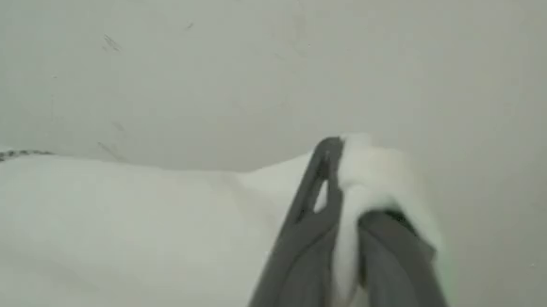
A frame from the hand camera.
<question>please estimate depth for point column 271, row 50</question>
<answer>34.1 centimeters</answer>
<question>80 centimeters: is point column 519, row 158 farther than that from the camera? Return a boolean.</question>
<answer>false</answer>
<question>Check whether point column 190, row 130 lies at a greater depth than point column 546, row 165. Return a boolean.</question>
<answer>true</answer>
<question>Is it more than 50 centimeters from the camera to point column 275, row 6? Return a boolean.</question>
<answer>false</answer>
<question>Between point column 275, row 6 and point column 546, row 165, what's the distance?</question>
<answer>23.5 centimeters</answer>
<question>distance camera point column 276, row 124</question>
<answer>36.5 centimeters</answer>
